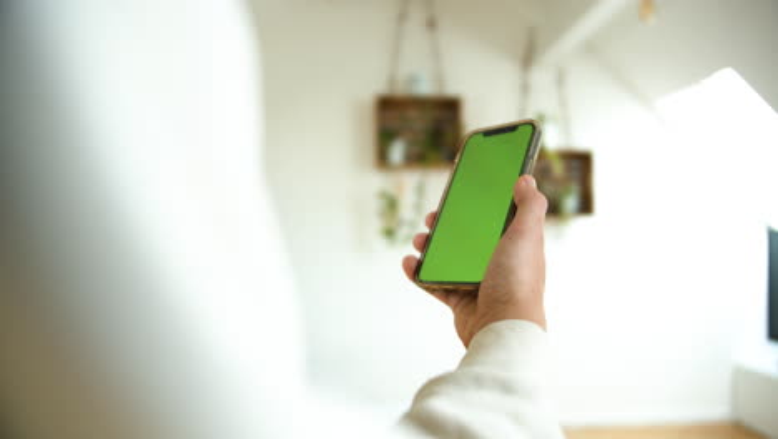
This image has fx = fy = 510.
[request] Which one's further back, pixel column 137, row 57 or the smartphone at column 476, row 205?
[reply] It would be the smartphone at column 476, row 205.
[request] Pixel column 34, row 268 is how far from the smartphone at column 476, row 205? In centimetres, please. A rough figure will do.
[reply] About 32 cm.
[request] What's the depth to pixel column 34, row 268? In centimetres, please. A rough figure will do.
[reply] Pixel column 34, row 268 sits about 15 cm away.
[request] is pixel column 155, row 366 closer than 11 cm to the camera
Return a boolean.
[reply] False
